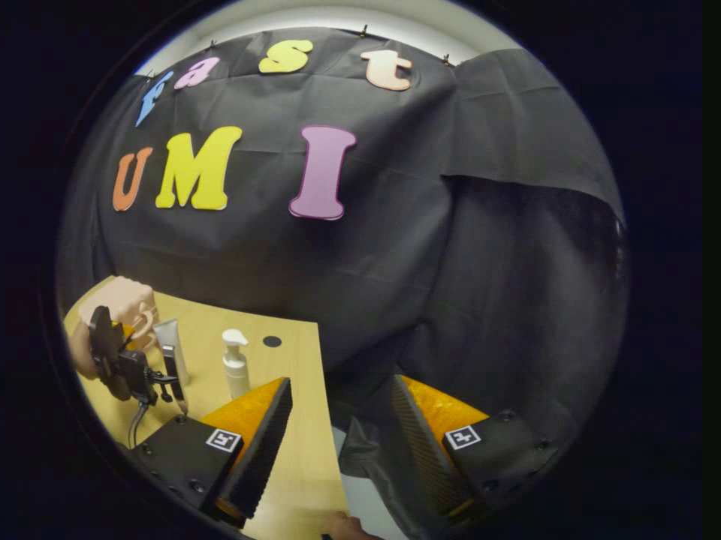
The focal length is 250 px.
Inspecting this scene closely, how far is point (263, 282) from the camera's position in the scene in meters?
0.762

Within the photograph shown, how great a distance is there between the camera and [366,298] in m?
0.846

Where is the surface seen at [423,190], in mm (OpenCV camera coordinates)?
(223, -318, 811)

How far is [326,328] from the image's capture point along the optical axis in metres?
0.845

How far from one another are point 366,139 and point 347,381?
1038 mm

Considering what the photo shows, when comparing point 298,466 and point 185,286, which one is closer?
point 298,466

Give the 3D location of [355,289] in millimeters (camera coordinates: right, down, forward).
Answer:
(-15, 72, 832)

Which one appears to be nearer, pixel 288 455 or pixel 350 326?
pixel 288 455

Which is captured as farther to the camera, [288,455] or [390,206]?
[390,206]

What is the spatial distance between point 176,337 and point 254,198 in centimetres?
52.1

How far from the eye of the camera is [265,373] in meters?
0.521

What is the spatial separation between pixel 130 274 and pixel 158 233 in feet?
0.792

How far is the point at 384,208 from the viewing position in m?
0.792

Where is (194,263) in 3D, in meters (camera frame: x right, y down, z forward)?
(-0.549, -0.038, 0.692)

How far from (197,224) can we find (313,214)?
0.389m

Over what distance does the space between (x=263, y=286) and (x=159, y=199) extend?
538 mm

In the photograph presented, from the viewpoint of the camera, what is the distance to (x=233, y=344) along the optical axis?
352mm

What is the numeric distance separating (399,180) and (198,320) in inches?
33.18

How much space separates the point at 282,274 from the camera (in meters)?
0.769

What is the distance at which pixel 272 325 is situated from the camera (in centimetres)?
74.4

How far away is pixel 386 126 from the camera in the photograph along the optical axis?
71.3 cm
